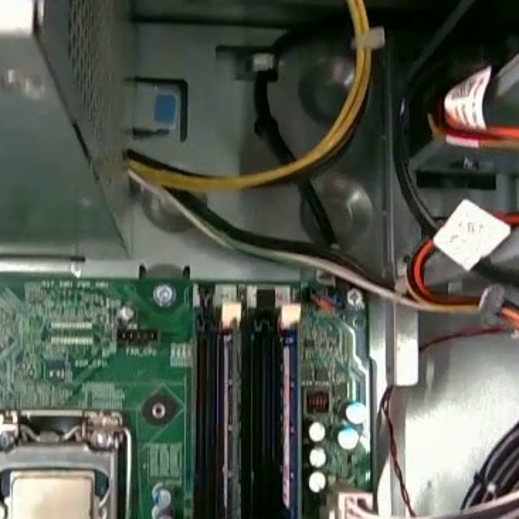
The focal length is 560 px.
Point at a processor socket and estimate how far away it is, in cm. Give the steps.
Location: (53, 515)
Opposite edges: (6, 518), (95, 518)
Span in pixels = 95 - 6 = 89 px
Actual span: about 3.2 cm
Depth = focal length * actual span / span in pixels = 560 * 3.2 / 89 = 20.1 cm
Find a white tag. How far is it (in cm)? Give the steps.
Location: (470, 234)
Opposite edges: (448, 217), (491, 251)
Span in pixels = sqrt((491 - 448)^2 + (251 - 217)^2) = 55 px
Actual span: about 1.4 cm
Depth = focal length * actual span / span in pixels = 560 * 1.4 / 55 = 14.3 cm
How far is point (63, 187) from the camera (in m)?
0.135
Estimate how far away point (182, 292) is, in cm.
21.3
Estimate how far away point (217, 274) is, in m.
0.224
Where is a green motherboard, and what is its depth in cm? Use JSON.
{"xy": [78, 348], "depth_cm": 21.0}
